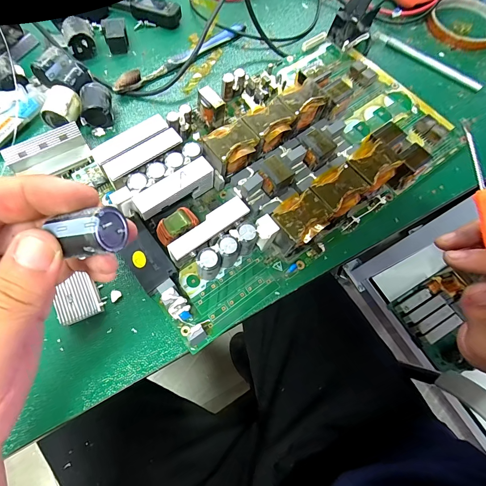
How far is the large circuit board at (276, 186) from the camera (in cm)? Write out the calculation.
Opposite edges: (141, 285), (402, 84)
Physical size parallel to the image plane ≈ 30.4 cm
Size in pixels = √((402 - 141)² + (285 - 84)²) = 329 px
Focal length ≈ 310 px
Distance = focal length × physical size / size in pixels = 310 × 30.4 / 329 = 28.6 cm
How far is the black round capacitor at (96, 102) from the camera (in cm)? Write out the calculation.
Opposite edges: (96, 82), (96, 128)
Physical size parallel to the image plane ≈ 4.6 cm
Size in pixels = 128 - 82 = 46 px
Distance = focal length × physical size / size in pixels = 310 × 4.6 / 46 = 31.0 cm
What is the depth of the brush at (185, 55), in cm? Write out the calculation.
Opposite edges: (112, 88), (244, 30)
Physical size parallel to the image plane ≈ 16.1 cm
Size in pixels = √((244 - 112)² + (88 - 30)²) = 144 px
Distance = focal length × physical size / size in pixels = 310 × 16.1 / 144 = 34.7 cm
